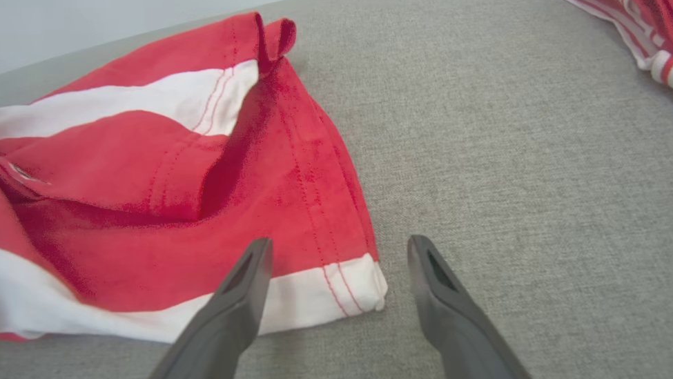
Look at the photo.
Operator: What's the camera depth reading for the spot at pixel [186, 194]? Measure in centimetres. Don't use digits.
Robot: thirteen centimetres
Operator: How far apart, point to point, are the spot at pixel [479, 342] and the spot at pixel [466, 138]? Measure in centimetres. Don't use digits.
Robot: eleven centimetres
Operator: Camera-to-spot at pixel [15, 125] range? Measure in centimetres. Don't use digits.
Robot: twenty centimetres
